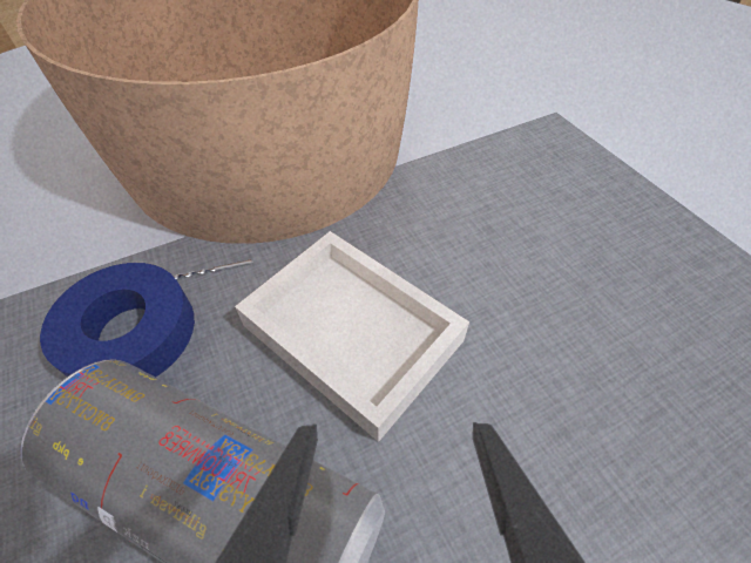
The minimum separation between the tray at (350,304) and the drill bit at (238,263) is 0.03 m.
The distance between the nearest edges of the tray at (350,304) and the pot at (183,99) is 0.02 m.
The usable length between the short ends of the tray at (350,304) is 0.09 m.
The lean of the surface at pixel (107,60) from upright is 4 degrees.
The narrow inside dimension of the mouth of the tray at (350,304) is 0.06 m.
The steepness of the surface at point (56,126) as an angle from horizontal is 0 degrees.
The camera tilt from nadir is 38 degrees.
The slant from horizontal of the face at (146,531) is 52 degrees.
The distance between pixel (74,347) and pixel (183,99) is 0.13 m.
